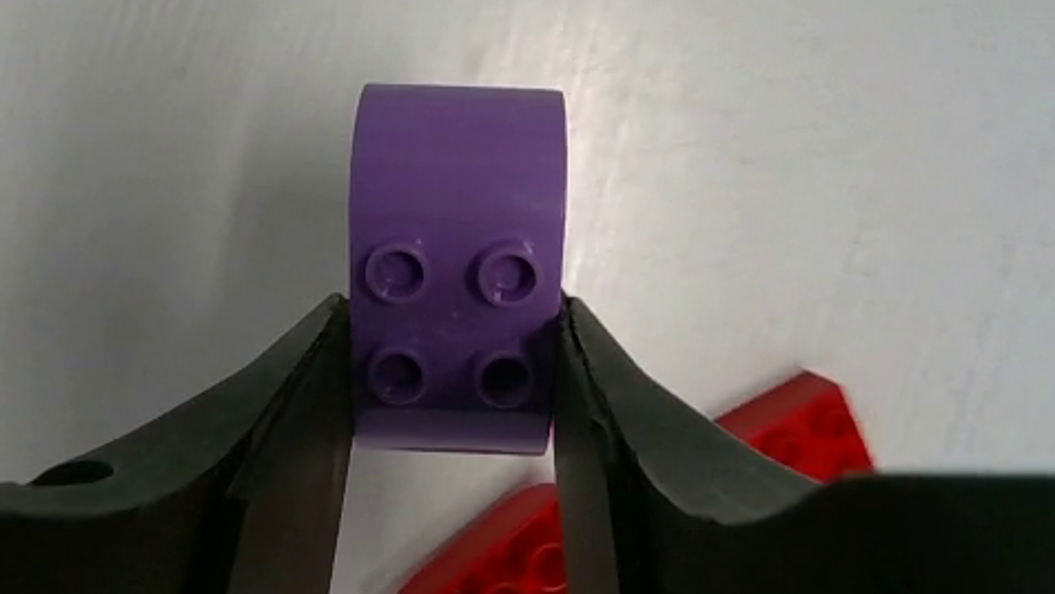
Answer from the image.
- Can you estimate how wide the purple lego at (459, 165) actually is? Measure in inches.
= 1.2
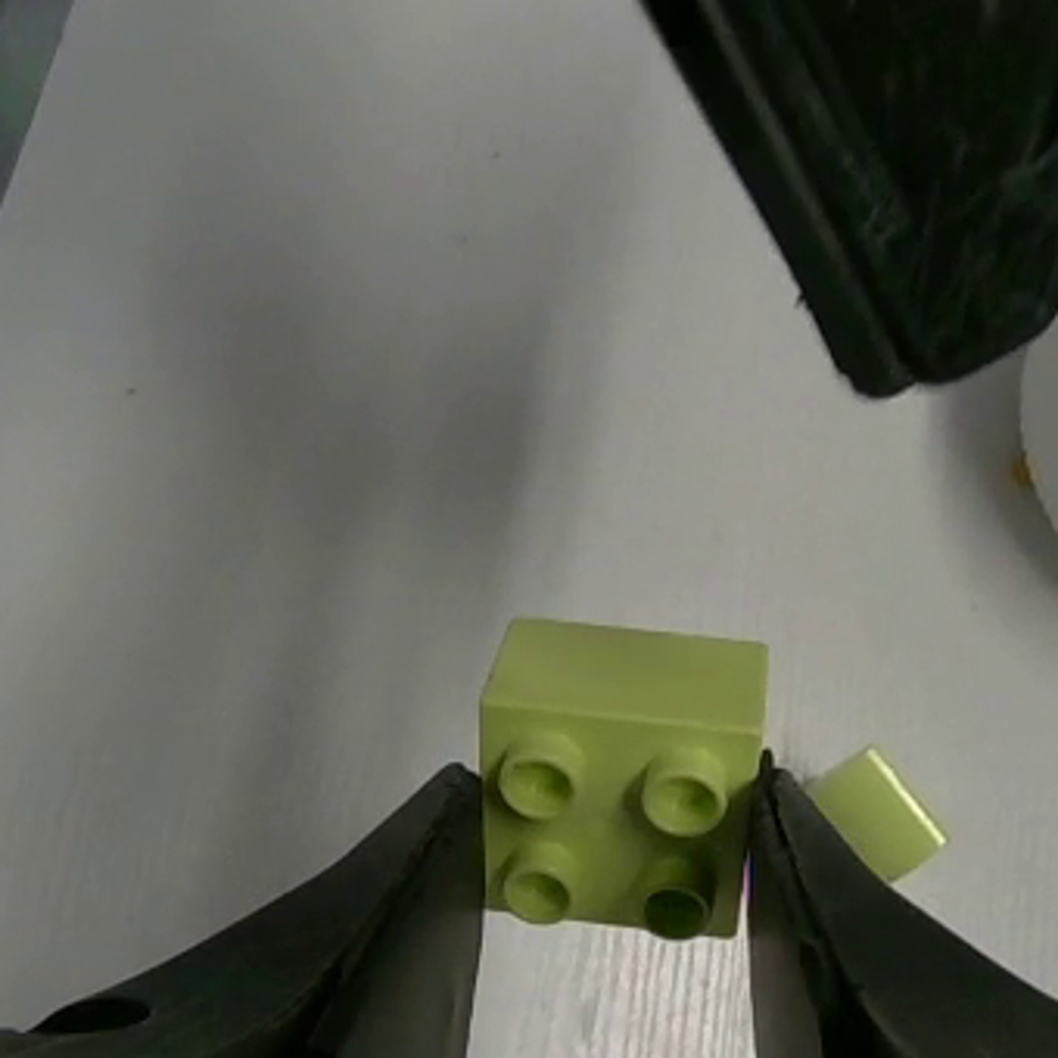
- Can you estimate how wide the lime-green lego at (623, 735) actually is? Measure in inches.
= 1.2
